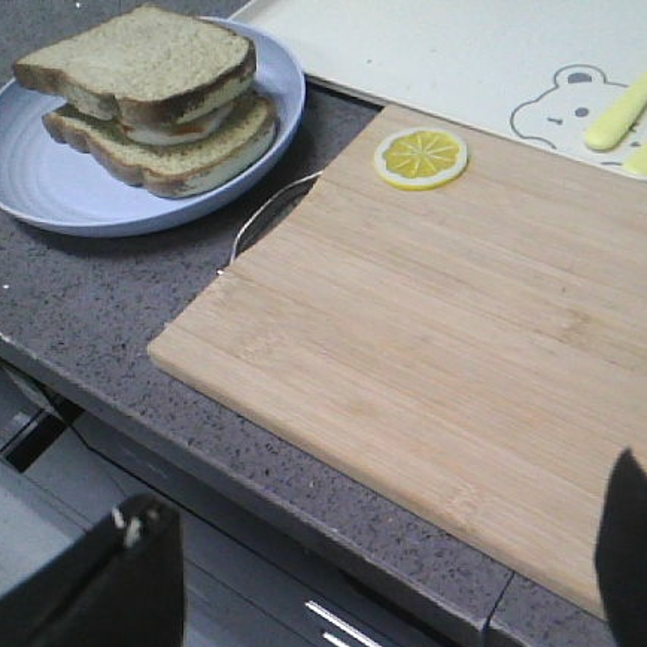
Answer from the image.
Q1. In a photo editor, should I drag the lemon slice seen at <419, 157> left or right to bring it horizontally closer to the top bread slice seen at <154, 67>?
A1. left

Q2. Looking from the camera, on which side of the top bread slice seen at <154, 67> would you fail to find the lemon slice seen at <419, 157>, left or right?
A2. left

